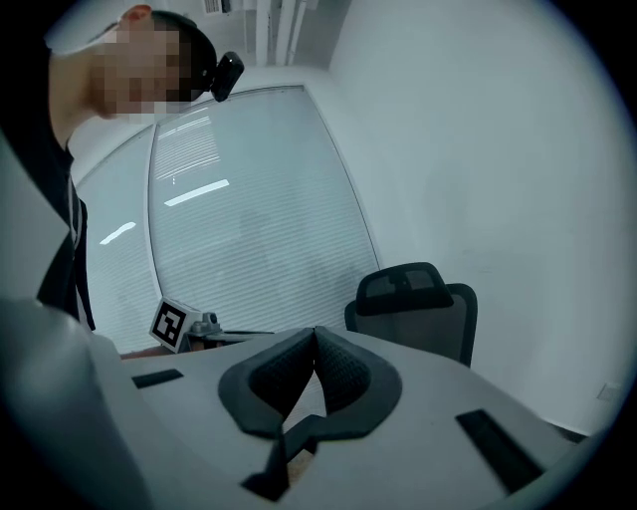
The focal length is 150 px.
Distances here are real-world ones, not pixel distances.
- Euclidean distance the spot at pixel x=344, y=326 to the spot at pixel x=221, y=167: 40 inches
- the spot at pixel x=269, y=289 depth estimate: 25 inches
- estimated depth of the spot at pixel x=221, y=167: 25 inches
